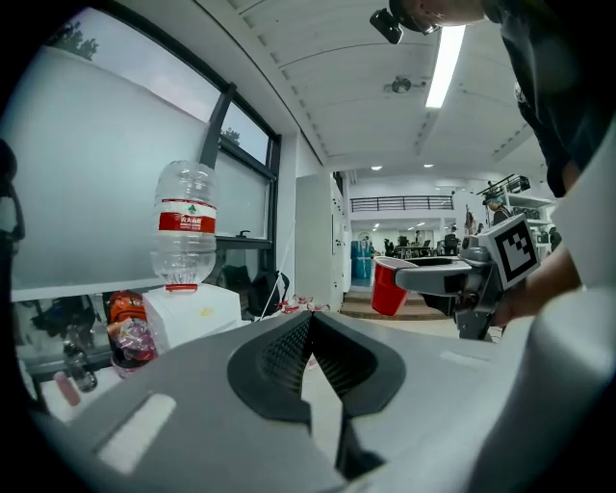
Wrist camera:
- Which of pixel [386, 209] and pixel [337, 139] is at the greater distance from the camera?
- Pixel [386, 209].
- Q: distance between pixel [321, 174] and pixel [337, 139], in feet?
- 4.0 ft.
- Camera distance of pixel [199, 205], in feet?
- 1.3 ft.
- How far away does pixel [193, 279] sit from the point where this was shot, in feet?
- 1.3 ft.
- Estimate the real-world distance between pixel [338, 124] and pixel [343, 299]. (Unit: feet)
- 8.6 ft.
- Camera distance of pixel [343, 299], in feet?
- 6.9 ft.
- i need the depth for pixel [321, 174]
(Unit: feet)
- 4.7 ft.
